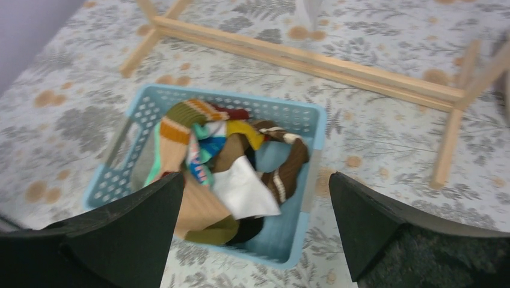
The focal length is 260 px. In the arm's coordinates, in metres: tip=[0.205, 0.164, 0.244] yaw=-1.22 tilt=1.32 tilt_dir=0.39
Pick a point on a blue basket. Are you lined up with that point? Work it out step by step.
Blue basket: pixel (273, 249)
Where the gripper would land if lowered vertically: (285, 231)
Error right in the image ≈ -0.017 m
Error up in the image ≈ -0.024 m
Image right, in the arm's axes = (cos(yaw), sin(yaw)) = (cos(-1.22), sin(-1.22)) = (0.344, -0.939)
Image up, in the arm's axes = (-sin(yaw), cos(yaw)) = (0.939, 0.344)
Move = error right × image right + error up × image up = -0.017 × (0.344, -0.939) + (-0.024) × (0.939, 0.344) = (-0.028, 0.008) m
New position = tip + move = (0.205, 0.164) + (-0.028, 0.008) = (0.177, 0.172) m
Length of the move = √((-0.028)² + 0.008²) = 0.029 m
Lined up (within 0.02 m)? 0.029 ≥ 0.02, so no
